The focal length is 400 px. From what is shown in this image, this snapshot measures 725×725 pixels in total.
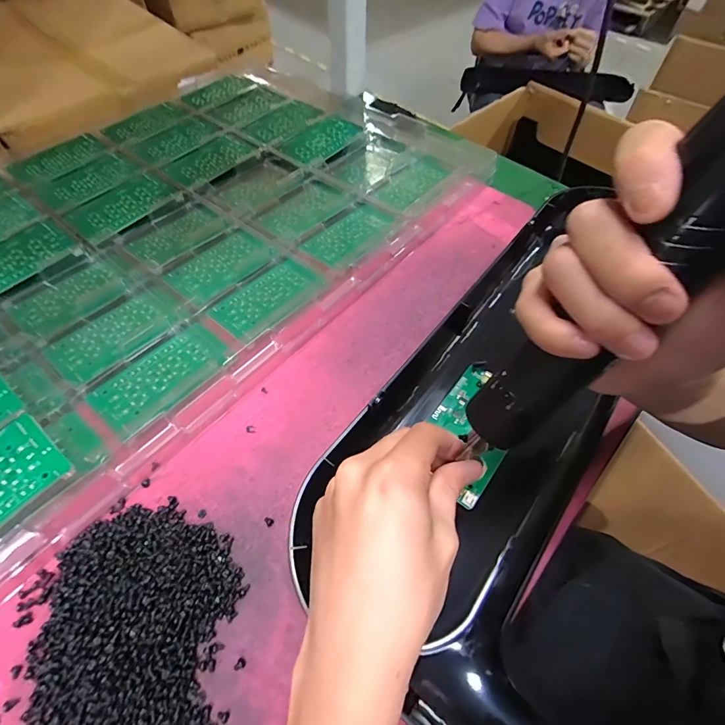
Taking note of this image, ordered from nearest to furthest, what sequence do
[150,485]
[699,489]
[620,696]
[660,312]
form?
[660,312]
[150,485]
[620,696]
[699,489]

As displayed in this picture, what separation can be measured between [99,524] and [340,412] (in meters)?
0.183

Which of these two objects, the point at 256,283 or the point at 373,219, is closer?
the point at 256,283

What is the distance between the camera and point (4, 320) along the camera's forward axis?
14.08 inches

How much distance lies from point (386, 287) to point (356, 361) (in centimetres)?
9.6

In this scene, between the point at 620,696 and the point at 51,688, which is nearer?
the point at 51,688

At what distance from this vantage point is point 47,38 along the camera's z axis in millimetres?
1033

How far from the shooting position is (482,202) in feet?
1.558

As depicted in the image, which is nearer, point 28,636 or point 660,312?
point 660,312

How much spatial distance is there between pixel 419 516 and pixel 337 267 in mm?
275

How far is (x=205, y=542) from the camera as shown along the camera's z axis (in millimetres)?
267

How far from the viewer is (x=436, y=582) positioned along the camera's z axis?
0.594 feet

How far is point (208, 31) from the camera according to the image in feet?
7.230

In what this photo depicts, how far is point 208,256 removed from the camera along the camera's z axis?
410mm

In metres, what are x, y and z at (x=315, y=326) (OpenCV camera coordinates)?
(-0.043, -0.032, 0.365)

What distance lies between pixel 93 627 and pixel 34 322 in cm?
26.5

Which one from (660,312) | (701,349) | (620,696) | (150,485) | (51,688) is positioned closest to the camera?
(660,312)

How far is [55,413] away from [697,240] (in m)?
0.387

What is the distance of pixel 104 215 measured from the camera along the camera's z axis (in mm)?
426

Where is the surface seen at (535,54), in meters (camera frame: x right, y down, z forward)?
(0.550, -0.977, 1.277)

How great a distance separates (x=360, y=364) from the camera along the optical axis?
0.349 metres

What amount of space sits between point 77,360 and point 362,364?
9.38 inches

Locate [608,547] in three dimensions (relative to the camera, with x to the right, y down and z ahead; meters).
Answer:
(0.295, 0.222, 0.483)
